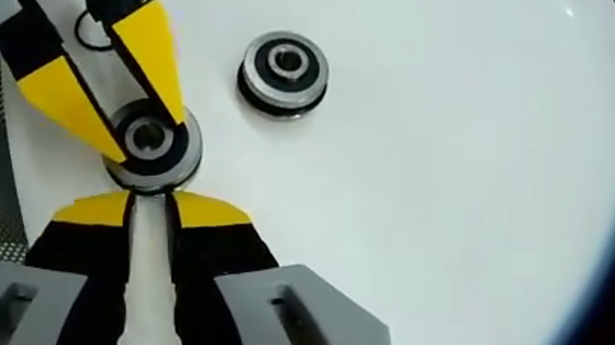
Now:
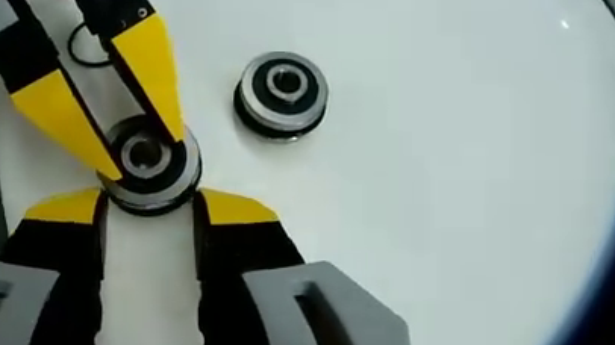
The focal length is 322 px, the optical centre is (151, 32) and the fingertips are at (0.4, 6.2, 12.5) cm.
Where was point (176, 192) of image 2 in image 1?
[179, 174]
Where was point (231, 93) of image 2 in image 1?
[234, 71]
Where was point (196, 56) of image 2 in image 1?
[198, 37]
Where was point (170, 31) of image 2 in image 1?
[169, 16]
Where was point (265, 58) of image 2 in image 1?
[267, 38]
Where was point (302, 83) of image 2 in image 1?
[303, 62]
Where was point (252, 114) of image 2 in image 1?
[255, 92]
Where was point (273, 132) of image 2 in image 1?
[276, 110]
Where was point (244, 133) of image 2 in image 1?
[248, 111]
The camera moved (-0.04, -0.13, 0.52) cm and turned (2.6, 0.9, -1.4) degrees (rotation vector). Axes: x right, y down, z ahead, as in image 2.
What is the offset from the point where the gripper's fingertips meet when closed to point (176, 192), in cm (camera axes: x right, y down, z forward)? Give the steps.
In image 1: (179, 174)
Lens distortion: too large to triangulate
Depth ≈ 11.4 cm
Right of the camera ≈ 1.0 cm
Down from the camera ≈ 6.3 cm
Offset = (right, down, depth) − fingertips = (1.0, 6.3, 11.4) − (0.4, 6.2, 12.5) = (0.6, 0.1, -1.1) cm
If I closed now, would that point be between the fingertips? yes
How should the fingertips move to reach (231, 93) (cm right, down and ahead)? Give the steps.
In image 1: (234, 71)
Lens distortion: small
With the camera's turn undone = (234, 71) rotated by (-2.6, -0.9, 1.4) degrees = (228, 88)
Parallax in y = 88 − 93 = -5 px, too small to triangulate
Depth ≈ 15.9 cm
Right of the camera ≈ 4.1 cm
Down from the camera ≈ 3.1 cm
Offset = (right, down, depth) − fingertips = (4.1, 3.1, 15.9) − (0.4, 6.2, 12.5) = (3.7, -3.1, 3.4) cm
If I closed now, would that point be between the fingertips? no
